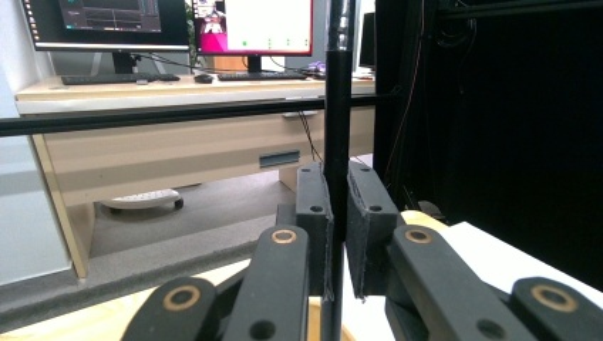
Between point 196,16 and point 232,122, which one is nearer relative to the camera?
point 232,122

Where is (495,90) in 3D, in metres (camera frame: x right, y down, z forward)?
(0.741, -0.307, 1.175)

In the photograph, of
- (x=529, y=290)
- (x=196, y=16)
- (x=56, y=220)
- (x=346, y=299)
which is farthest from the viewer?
(x=196, y=16)

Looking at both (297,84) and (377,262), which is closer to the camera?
(377,262)

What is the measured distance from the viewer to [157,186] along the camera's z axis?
129.5cm

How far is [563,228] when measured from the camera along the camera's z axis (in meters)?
1.052

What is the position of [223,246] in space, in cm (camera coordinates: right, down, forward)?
(-37.5, 36.5, 147.5)

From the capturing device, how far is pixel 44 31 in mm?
1238

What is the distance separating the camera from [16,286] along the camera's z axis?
1152 millimetres

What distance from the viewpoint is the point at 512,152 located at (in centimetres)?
116.4

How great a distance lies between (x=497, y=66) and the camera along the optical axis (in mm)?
1153

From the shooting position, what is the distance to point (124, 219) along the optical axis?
5.532 ft

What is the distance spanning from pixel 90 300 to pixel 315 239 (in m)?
1.412

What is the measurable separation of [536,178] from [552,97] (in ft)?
0.937

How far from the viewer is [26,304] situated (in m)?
1.107

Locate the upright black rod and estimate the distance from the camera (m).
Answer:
[337, 128], 0.094 m

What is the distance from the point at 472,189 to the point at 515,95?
0.431 meters

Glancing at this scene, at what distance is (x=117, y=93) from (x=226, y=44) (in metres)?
0.645
